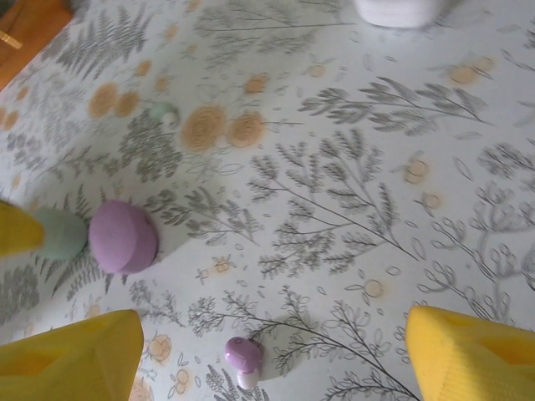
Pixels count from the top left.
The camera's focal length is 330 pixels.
The mint-green pebble-shaped case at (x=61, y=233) lies to the gripper's left.
The forward offset of the mint-green pebble-shaped case from the gripper's fingertips along the approach axis is 15 centimeters.
